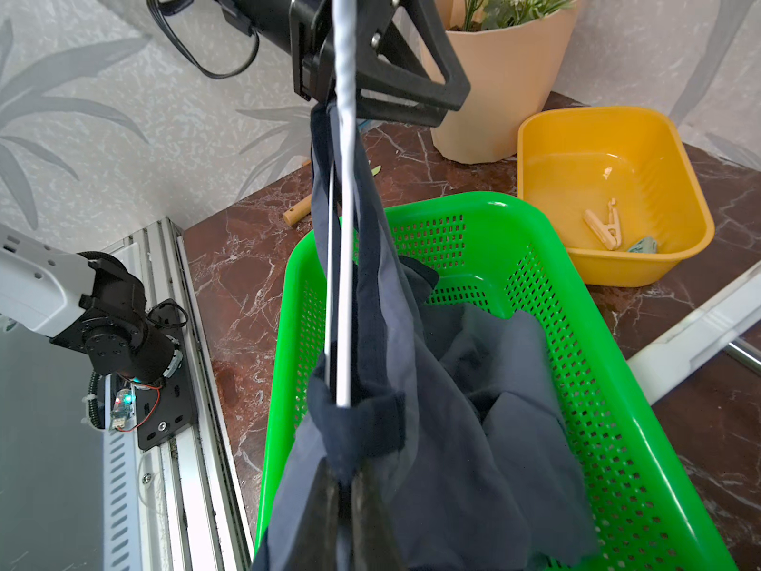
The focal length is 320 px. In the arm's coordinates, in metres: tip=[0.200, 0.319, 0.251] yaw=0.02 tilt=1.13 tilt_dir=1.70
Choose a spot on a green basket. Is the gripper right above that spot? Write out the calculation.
Green basket: at (464, 199)
Where the gripper would land: (408, 524)
Gap right in the picture ≈ 0.099 m
Gap up in the picture ≈ 0.264 m
Picture right, in the arm's axes = (cos(yaw), sin(yaw)) = (cos(0.02), sin(0.02)) = (1.000, 0.020)
Picture up, in the arm's axes = (-sin(yaw), cos(yaw)) = (-0.020, 1.000)
Move = gap right * picture right + gap up * picture up = 0.099 * (1.000, 0.020) + 0.264 * (-0.020, 1.000) = (0.094, 0.266) m
Goal = tip + move = (0.200, 0.319) + (0.094, 0.266) = (0.294, 0.585) m
Length of the move = sqrt(0.094^2 + 0.266^2) = 0.282 m
Lined up (within 0.02 m)? 0.282 >= 0.02, so no
